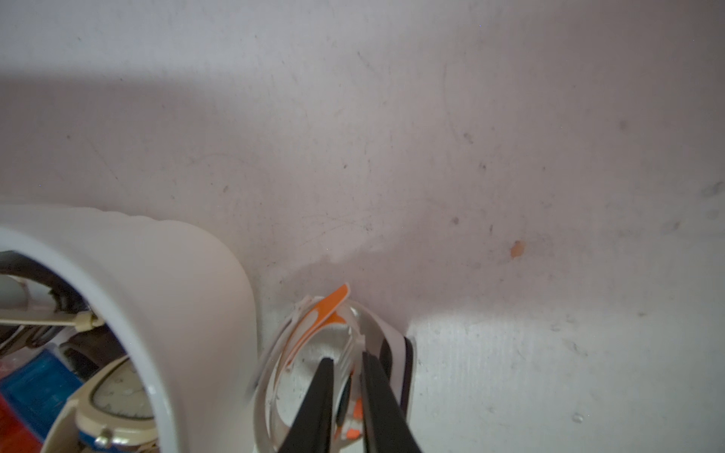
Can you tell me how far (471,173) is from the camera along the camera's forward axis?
100 mm

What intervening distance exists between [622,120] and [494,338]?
0.293 feet

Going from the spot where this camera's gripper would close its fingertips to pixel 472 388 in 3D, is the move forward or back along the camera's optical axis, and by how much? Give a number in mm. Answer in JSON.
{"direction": "forward", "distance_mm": 22}

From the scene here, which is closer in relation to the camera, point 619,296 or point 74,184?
point 619,296

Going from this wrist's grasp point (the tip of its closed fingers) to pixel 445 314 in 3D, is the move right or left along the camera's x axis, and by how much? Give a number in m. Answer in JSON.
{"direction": "right", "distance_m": 0.040}

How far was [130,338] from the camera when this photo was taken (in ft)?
0.205

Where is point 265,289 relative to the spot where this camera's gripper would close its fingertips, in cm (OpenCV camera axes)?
(-4.4, -2.1, 3.1)

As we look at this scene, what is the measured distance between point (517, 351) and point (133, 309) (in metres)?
0.139

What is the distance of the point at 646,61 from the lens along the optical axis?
3.31 inches

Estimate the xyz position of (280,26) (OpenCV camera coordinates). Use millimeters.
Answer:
(-29, -75, 102)

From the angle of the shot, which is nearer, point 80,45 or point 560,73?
point 560,73

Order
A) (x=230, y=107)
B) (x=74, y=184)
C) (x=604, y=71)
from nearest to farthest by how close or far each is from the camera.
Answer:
1. (x=604, y=71)
2. (x=230, y=107)
3. (x=74, y=184)

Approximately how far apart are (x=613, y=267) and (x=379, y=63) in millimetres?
116

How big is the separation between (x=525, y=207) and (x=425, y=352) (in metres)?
0.073

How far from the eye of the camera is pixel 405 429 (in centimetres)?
6.2

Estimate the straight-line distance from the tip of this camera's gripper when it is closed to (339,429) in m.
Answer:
0.023

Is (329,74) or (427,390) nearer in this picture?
(329,74)

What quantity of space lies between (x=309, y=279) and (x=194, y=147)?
78 millimetres

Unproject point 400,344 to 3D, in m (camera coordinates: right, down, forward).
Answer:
(0.020, 0.047, 0.108)

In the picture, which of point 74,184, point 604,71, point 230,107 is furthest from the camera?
point 74,184

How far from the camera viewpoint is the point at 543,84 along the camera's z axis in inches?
3.56

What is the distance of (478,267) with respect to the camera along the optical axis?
10.7 cm

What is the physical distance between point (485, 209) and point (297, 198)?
0.260ft

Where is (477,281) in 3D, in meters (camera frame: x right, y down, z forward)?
(0.053, 0.022, 0.108)

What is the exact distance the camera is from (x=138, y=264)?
0.247 ft

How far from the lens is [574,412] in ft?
0.364

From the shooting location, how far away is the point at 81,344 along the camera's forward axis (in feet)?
0.398
